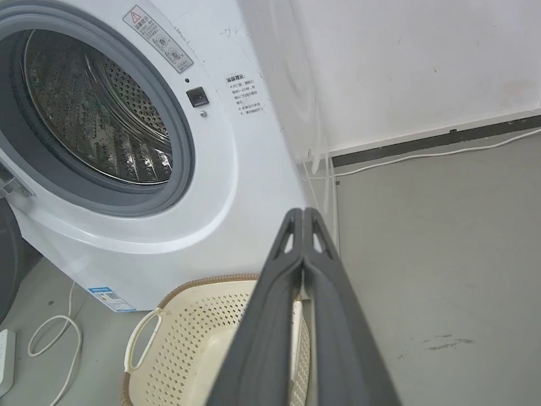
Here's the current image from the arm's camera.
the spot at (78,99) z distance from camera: 0.638 meters.
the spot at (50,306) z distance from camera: 0.937 meters.
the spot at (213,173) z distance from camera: 0.432 meters.
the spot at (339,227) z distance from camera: 0.760 meters.
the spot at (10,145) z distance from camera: 0.464 meters.
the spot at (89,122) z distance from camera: 0.650 meters.
